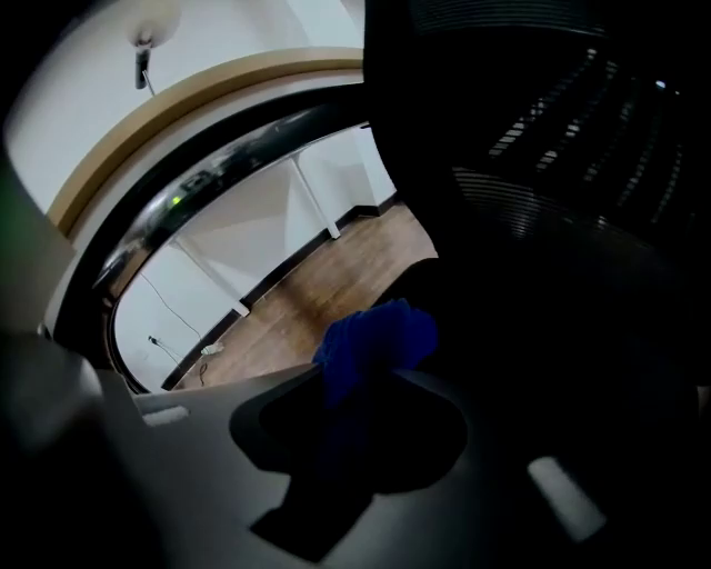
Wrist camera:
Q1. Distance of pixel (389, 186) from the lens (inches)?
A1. 50.7 in, roughly.

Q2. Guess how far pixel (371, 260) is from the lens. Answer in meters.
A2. Looks like 1.015 m.

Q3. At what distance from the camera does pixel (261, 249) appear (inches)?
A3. Pixel (261, 249) sits about 42.3 in away.

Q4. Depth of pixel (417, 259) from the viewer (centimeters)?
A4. It's 88.3 cm away.

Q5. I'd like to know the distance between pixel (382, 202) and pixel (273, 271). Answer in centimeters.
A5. It comes to 102.7 cm.

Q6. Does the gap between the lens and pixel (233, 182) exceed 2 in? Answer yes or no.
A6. yes

